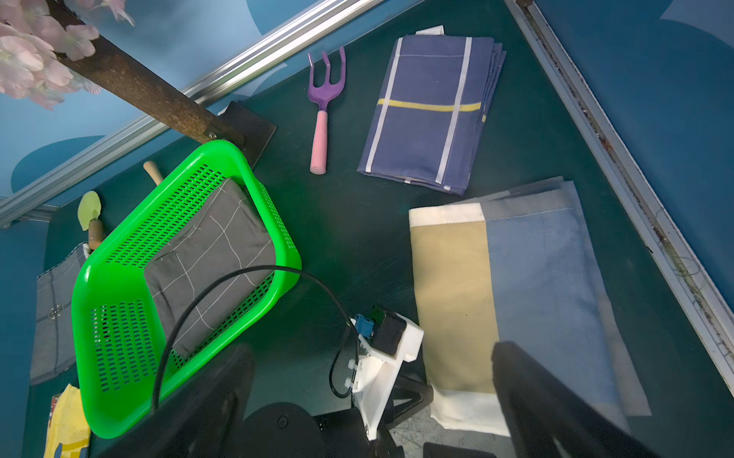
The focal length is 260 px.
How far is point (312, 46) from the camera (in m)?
0.46
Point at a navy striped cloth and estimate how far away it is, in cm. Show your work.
Pixel: (433, 115)
Endpoints: (410, 183), (453, 36)
Size in the image = √((453 − 410)² + (183 − 36)²) = 153 px
Actual size ≈ 22.2 cm
Distance = focal length × actual size / size in the image = 260 × 22.2 / 153 = 37.7 cm
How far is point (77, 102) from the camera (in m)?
0.45
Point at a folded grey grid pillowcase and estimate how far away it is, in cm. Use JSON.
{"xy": [214, 254], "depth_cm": 44.2}
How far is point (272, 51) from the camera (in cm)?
44.8
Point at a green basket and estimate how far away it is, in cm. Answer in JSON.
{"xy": [79, 317], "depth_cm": 40.9}
